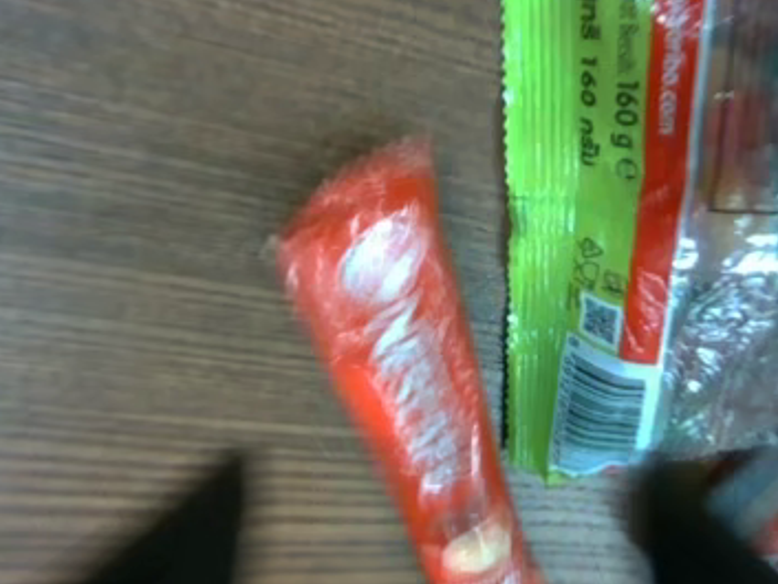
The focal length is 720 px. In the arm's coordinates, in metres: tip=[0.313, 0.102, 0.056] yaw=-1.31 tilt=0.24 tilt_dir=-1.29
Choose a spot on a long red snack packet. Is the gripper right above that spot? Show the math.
Long red snack packet: pixel (371, 280)
Spot straight below the gripper: (392, 318)
Offset right in the picture ≈ -0.004 m
Offset up in the picture ≈ 0.008 m
Picture right, in the arm's axes = (cos(yaw), sin(yaw)) = (cos(-1.31), sin(-1.31)) = (0.258, -0.966)
Picture up, in the arm's axes = (-sin(yaw), cos(yaw)) = (0.966, 0.258)
Move = offset right × picture right + offset up × picture up = -0.004 × (0.258, -0.966) + 0.008 × (0.966, 0.258) = (0.007, 0.006) m
New position = tip + move = (0.313, 0.102) + (0.007, 0.006) = (0.320, 0.108) m
Distance to move = √(0.007² + 0.006²) = 0.009 m
Lined up (within 0.02 m)? 0.009 < 0.02, so yes
